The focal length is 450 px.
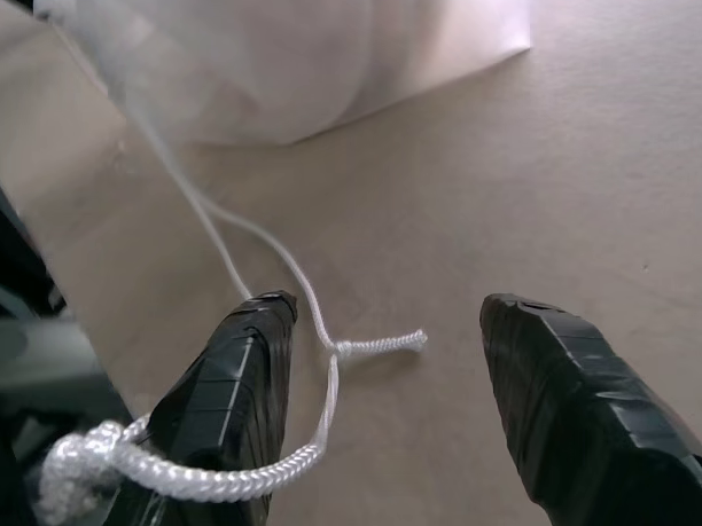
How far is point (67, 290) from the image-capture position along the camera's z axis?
207mm

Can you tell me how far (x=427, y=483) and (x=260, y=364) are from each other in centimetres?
7.1

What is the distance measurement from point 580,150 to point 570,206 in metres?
0.03

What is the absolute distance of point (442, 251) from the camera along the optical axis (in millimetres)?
158

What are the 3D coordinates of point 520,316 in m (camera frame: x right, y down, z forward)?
(0.030, 0.010, 0.082)

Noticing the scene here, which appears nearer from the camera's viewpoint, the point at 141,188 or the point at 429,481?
the point at 429,481

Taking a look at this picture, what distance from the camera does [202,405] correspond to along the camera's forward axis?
60 millimetres

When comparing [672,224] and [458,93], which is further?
[458,93]

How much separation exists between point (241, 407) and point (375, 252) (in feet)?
0.36

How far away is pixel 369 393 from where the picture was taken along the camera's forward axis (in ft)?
0.44

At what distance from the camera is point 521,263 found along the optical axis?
14.7cm

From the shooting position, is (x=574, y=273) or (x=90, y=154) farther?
(x=90, y=154)

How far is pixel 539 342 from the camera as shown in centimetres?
7.5

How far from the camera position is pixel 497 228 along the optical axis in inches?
6.16

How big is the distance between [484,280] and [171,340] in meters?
0.12

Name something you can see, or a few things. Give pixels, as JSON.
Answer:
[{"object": "white cord", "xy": [266, 471]}]

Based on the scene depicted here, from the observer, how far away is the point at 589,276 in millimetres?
137

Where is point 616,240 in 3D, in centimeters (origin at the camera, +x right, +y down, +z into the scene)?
(8.1, -0.7, 14.1)
